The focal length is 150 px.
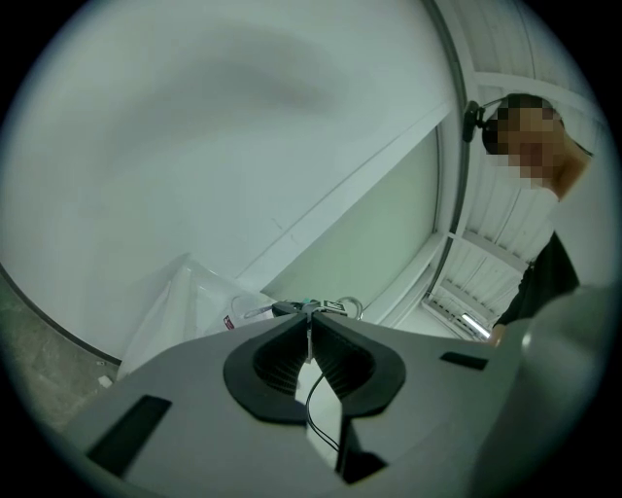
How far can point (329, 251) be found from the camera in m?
0.770

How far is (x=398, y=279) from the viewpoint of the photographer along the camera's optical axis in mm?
1614

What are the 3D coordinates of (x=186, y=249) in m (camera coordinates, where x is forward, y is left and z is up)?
(0.270, 0.277, -0.009)

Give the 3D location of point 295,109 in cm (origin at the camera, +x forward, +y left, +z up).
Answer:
(25.5, 3.2, 30.1)

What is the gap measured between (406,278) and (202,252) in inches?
76.89

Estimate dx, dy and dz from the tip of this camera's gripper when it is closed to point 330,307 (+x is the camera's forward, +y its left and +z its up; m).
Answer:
(0.197, -0.037, -0.084)

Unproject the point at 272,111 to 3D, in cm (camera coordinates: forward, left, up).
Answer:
(23.7, 7.8, 27.9)

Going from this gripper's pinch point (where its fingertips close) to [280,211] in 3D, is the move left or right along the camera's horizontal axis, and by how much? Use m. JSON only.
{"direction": "left", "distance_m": 0.082}

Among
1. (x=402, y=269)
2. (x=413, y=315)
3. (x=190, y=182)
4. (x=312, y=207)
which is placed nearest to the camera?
(x=190, y=182)

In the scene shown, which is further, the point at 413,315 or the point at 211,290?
the point at 413,315

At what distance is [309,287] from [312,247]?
10.51 inches

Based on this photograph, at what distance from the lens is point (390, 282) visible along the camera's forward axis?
5.148 feet

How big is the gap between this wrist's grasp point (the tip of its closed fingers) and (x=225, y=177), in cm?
30.0

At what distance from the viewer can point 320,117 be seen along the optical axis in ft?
0.937

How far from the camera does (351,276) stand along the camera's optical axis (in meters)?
1.011

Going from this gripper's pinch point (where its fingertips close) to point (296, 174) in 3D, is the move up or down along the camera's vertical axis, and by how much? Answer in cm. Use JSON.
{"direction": "up", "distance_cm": 22.3}

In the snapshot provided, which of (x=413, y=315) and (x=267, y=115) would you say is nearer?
(x=267, y=115)

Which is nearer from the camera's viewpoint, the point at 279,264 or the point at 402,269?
the point at 279,264

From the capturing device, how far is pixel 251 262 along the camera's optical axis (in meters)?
0.372

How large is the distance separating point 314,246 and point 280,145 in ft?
1.577

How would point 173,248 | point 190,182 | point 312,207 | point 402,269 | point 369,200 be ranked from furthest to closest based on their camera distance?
1. point 402,269
2. point 369,200
3. point 312,207
4. point 173,248
5. point 190,182

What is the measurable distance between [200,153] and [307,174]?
239mm

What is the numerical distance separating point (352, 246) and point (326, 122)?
26.30 inches

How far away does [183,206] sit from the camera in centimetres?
23.7

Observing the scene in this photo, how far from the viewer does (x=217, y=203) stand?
0.271 meters

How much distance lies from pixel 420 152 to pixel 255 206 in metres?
1.186

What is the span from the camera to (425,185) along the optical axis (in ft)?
3.333
